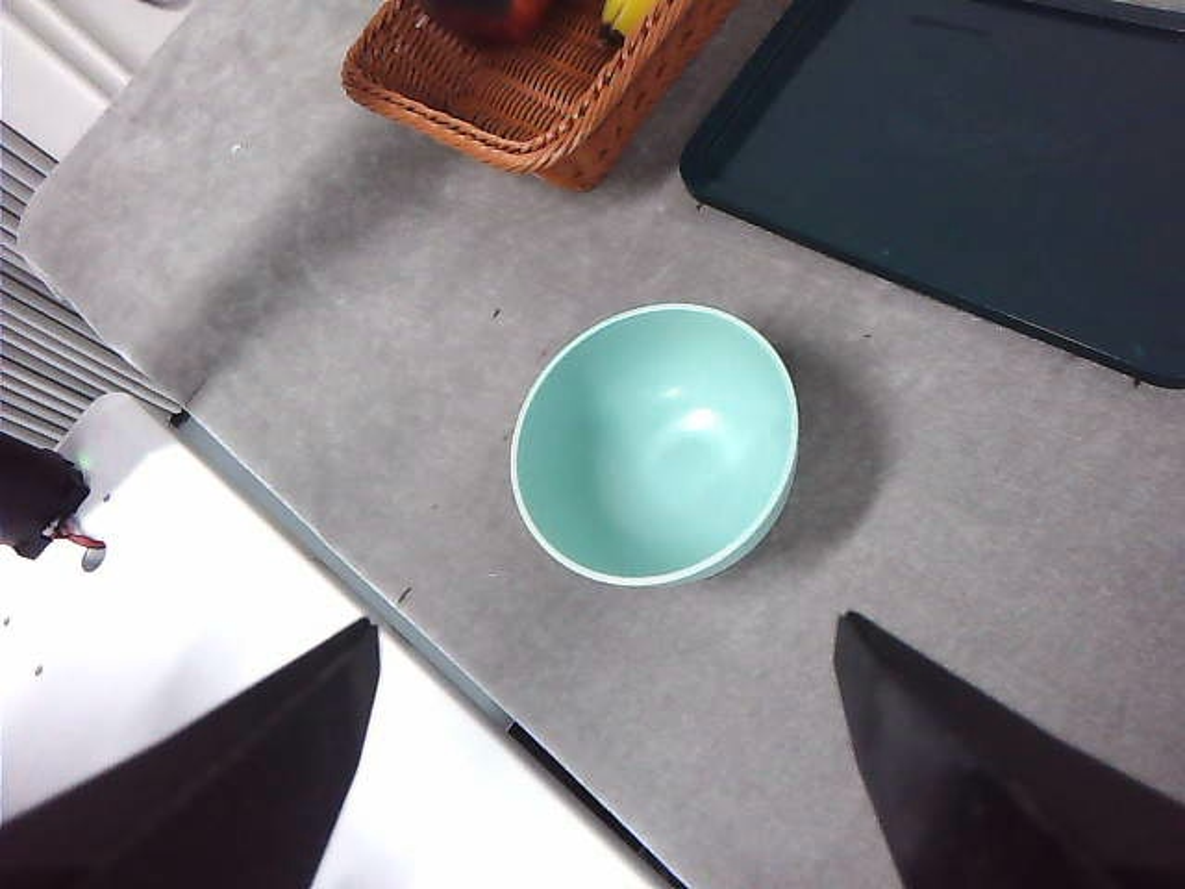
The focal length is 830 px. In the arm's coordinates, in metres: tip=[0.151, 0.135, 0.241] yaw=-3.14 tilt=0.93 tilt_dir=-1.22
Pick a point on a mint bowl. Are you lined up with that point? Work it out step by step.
Mint bowl: pixel (658, 445)
Going straight down, the gripper lands at: (853, 786)
Offset right in the picture ~ -0.066 m
Offset up in the picture ~ 0.142 m
Picture right, in the arm's axes = (cos(yaw), sin(yaw)) = (cos(-3.14), sin(-3.14)) = (-1.000, -0.002)
Picture up, in the arm's axes = (-sin(yaw), cos(yaw)) = (0.002, -1.000)
Move = offset right * picture right + offset up * picture up = -0.066 * (-1.000, -0.002) + 0.142 * (0.002, -1.000) = (0.066, -0.142) m
Target = tip + move = (0.151, 0.135) + (0.066, -0.142) = (0.217, -0.007) m
Length of the move = sqrt(0.066**2 + (-0.142)**2) = 0.157 m
Lined up (within 0.02 m)? 0.157 >= 0.02, so no
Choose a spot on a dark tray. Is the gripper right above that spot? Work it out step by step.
Dark tray: pixel (961, 150)
Going straight down, the gripper lands at: (853, 786)
Offset right in the picture ~ 0.082 m
Offset up in the picture ~ 0.265 m
Picture right, in the arm's axes = (cos(yaw), sin(yaw)) = (cos(-3.14), sin(-3.14)) = (-1.000, -0.002)
Picture up, in the arm's axes = (-sin(yaw), cos(yaw)) = (0.002, -1.000)
Move = offset right * picture right + offset up * picture up = 0.082 * (-1.000, -0.002) + 0.265 * (0.002, -1.000) = (-0.081, -0.265) m
Target = tip + move = (0.151, 0.135) + (-0.081, -0.265) = (0.070, -0.130) m
Length of the move = sqrt((-0.081)**2 + (-0.265)**2) = 0.277 m
Lined up (within 0.02 m)? 0.277 >= 0.02, so no
